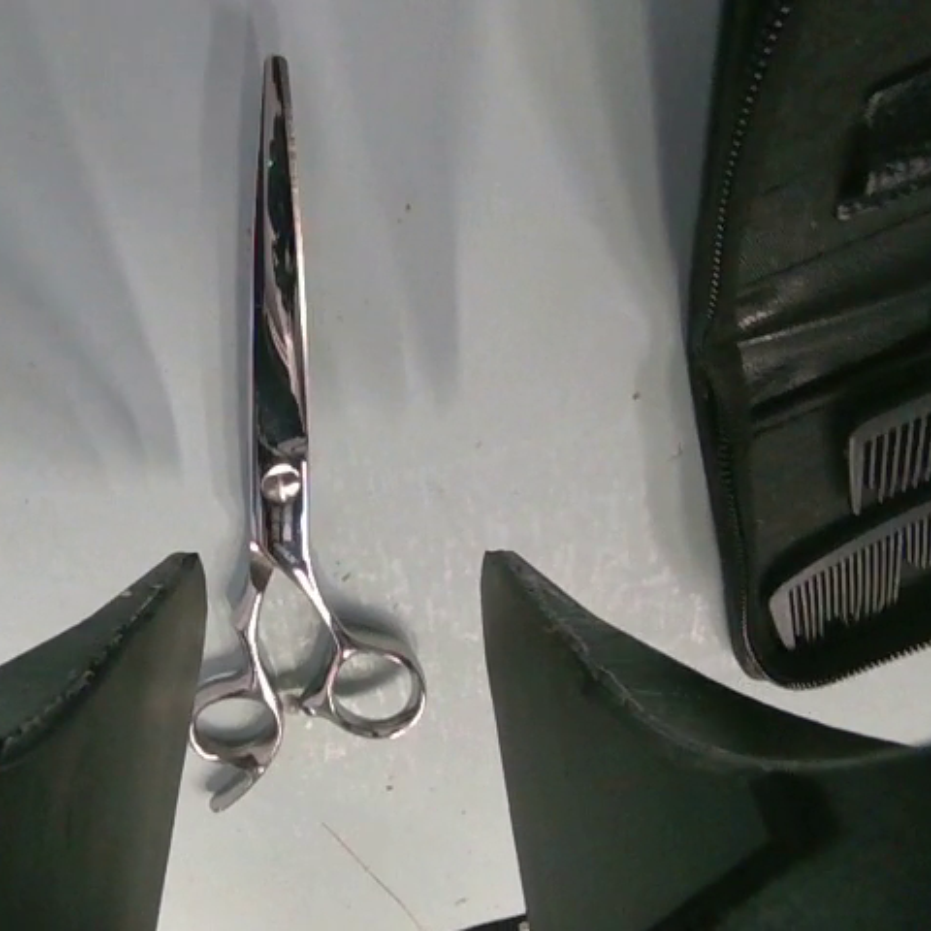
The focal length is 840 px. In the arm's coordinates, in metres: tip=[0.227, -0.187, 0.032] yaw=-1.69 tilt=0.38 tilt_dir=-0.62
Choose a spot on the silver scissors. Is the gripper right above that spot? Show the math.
Silver scissors: at (278, 503)
Spot straight below the gripper: (319, 504)
Offset right in the picture: about -0.008 m
Offset up in the picture: about 0.002 m
Picture right, in the arm's axes = (cos(yaw), sin(yaw)) = (cos(-1.69), sin(-1.69)) = (-0.119, -0.993)
Picture up, in the arm's axes = (-sin(yaw), cos(yaw)) = (0.993, -0.119)
Move = offset right * picture right + offset up * picture up = -0.008 * (-0.119, -0.993) + 0.002 * (0.993, -0.119) = (0.003, 0.008) m
Goal = tip + move = (0.227, -0.187) + (0.003, 0.008) = (0.230, -0.179) m
Length of the move = sqrt(0.003^2 + 0.008^2) = 0.009 m
Lined up (within 0.02 m)? 0.009 < 0.02, so yes
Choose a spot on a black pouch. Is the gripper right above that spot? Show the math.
Black pouch: at (928, 319)
Spot straight below the gripper: (319, 504)
Offset right in the picture: about 0.122 m
Offset up in the picture: about 0.034 m
Picture right, in the arm's axes = (cos(yaw), sin(yaw)) = (cos(-1.69), sin(-1.69)) = (-0.119, -0.993)
Picture up, in the arm's axes = (-sin(yaw), cos(yaw)) = (0.993, -0.119)
Move = offset right * picture right + offset up * picture up = 0.122 * (-0.119, -0.993) + 0.034 * (0.993, -0.119) = (0.019, -0.125) m
Goal = tip + move = (0.227, -0.187) + (0.019, -0.125) = (0.246, -0.312) m
Length of the move = sqrt(0.019^2 + (-0.125)^2) = 0.126 m
Lined up (within 0.02 m)? 0.126 >= 0.02, so no
